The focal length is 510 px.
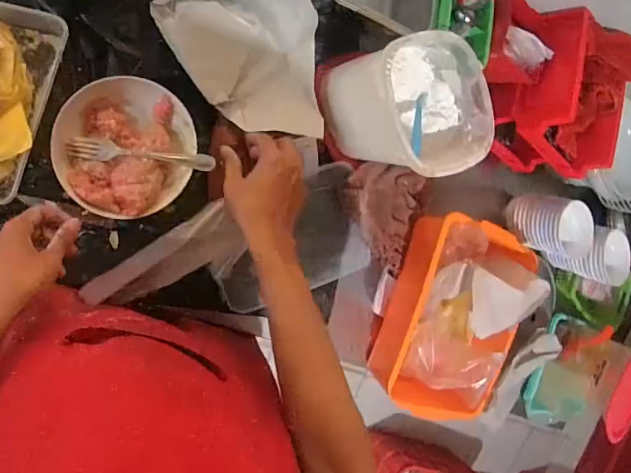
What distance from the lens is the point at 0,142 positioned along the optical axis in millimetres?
488

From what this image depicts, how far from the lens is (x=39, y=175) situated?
557 millimetres

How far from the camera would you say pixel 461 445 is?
7.450 ft

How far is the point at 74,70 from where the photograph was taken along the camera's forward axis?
562mm

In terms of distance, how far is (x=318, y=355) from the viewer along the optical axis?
0.50 meters

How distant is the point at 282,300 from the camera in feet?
1.69

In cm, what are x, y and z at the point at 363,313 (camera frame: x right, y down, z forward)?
(7.7, 11.6, 80.1)

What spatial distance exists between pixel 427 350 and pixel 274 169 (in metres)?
0.40

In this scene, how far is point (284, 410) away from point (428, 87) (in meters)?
0.46

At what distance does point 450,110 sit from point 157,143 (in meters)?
0.38

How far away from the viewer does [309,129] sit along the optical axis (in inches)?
24.90

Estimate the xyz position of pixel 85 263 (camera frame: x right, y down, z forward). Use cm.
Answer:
(-29.7, 3.1, 61.9)

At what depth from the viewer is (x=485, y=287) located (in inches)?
27.50

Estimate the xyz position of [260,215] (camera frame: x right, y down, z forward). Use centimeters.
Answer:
(-5.8, -2.2, 54.9)

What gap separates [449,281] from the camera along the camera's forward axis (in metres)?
0.73
